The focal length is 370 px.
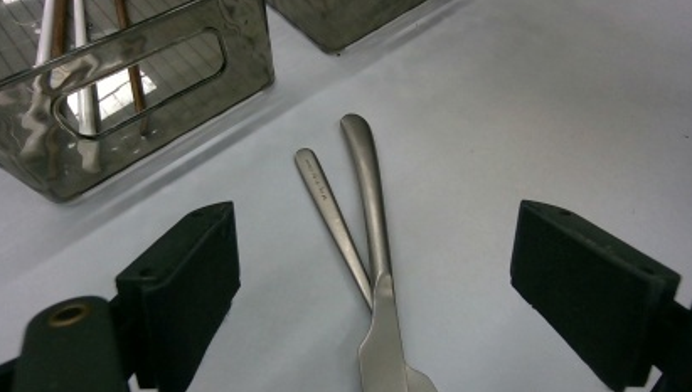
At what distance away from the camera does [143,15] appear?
0.269m

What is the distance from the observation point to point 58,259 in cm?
18.6

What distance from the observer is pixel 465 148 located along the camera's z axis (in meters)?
0.231

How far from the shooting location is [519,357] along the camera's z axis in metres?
0.176

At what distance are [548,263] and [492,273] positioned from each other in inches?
4.60

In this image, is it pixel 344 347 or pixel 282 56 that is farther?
pixel 282 56

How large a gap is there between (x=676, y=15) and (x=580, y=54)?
0.109 m

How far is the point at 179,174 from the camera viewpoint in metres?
0.212

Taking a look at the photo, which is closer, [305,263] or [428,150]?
[305,263]

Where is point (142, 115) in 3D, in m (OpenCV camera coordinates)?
(-0.107, -0.043, 0.192)

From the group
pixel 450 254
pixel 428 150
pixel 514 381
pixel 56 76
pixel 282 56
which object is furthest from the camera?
pixel 282 56

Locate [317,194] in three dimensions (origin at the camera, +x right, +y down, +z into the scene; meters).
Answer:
(-0.016, -0.001, 0.209)

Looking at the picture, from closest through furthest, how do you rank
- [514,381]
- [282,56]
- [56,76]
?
[56,76] → [514,381] → [282,56]

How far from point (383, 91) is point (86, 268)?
20.2 cm

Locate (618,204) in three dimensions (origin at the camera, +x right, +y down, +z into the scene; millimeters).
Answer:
(164, 5, 217)

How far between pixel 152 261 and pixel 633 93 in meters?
0.322

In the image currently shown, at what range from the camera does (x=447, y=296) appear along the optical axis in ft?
0.615

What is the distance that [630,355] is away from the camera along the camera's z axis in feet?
0.220

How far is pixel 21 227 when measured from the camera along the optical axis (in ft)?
0.632

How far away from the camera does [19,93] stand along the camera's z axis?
0.144 meters

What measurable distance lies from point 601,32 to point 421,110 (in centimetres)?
17.8

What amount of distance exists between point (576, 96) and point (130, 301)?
0.292 metres

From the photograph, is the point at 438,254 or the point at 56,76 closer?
the point at 56,76
